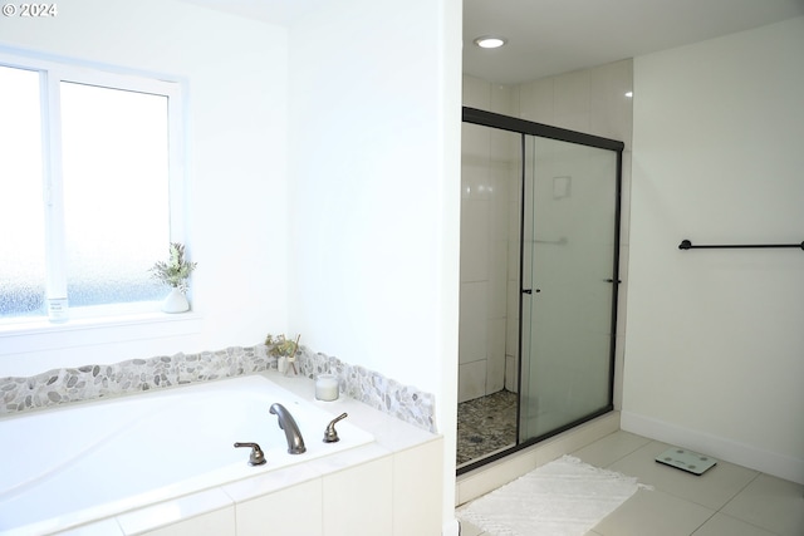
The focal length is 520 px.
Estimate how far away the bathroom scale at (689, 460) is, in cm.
282.2
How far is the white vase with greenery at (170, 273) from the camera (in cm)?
254.1
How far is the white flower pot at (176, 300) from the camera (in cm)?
253.1
